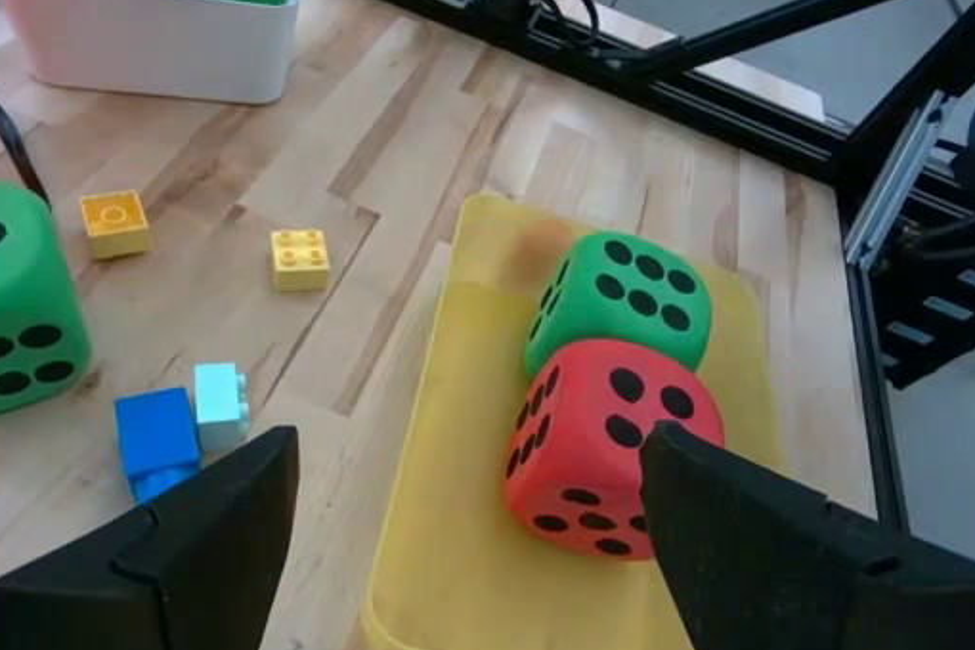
Input: How far is the yellow tray at [433, 507] beyond where the jaws currently end, along the gripper axis? Answer in inches.
Output: 6.9
Input: How far above or below the gripper's pointing line is the yellow tray at [433, 507] in the wrist camera image? Answer in inches.
Output: down by 5.3
